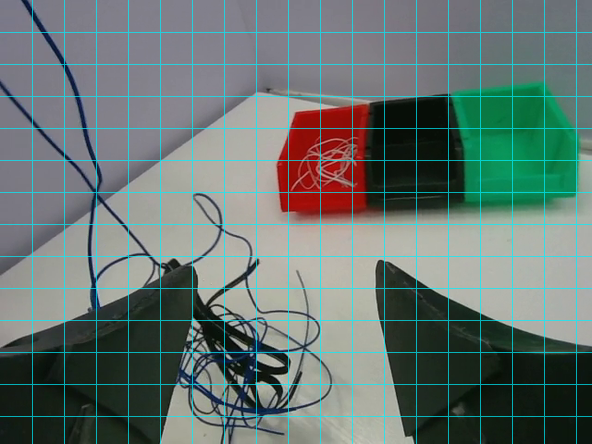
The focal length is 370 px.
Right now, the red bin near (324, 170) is 40 centimetres from the gripper tips.
